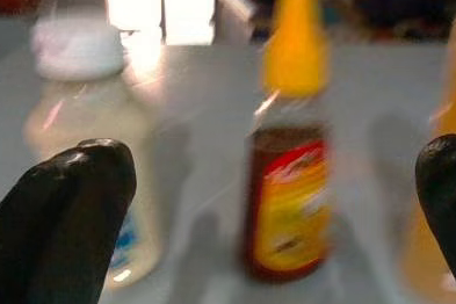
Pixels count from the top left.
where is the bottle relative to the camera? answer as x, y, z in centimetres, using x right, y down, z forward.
(2.0, 4.3, 24.6)
